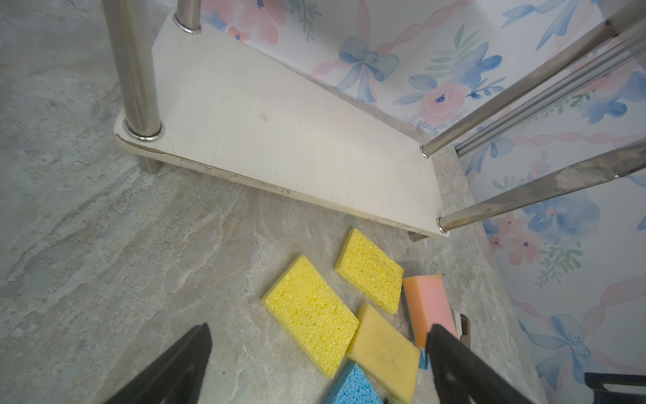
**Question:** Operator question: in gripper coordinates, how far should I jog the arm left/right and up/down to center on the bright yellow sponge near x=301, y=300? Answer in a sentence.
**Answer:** The sideways and vertical offset from the gripper's axis to the bright yellow sponge near x=301, y=300 is 2.1 centimeters to the left and 13.7 centimeters down.

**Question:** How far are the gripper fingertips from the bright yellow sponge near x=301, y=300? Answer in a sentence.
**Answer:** The bright yellow sponge near x=301, y=300 sits 19.6 centimeters from the gripper's fingertips.

